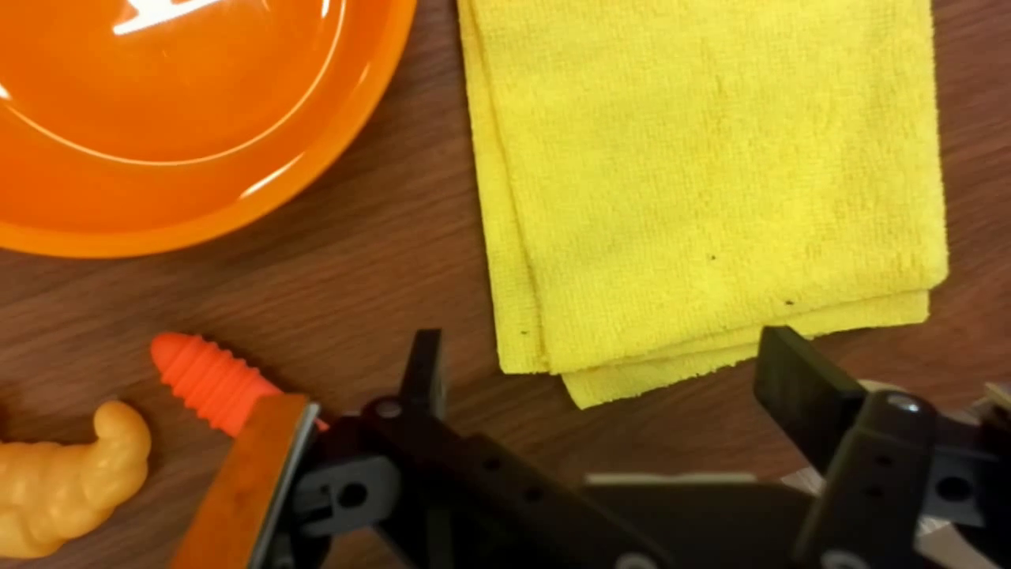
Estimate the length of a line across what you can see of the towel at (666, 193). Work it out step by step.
Actual span ≈ 16.0 cm
Edge pixels: (481, 206), (940, 175)
Span in pixels = √((940 - 481)² + (206 - 175)²) = 460 px
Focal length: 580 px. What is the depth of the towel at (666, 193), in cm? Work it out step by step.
Distance from the camera = focal length · actual span / span in pixels = 580 · 16.0 / 460 = 20.2 cm
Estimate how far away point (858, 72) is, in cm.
19.7
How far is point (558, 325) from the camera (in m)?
0.20
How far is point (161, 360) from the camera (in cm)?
18.6
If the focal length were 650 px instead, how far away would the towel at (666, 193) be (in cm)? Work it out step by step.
Distance from the camera = focal length · actual span / span in pixels = 650 · 16.0 / 460 = 22.6 cm
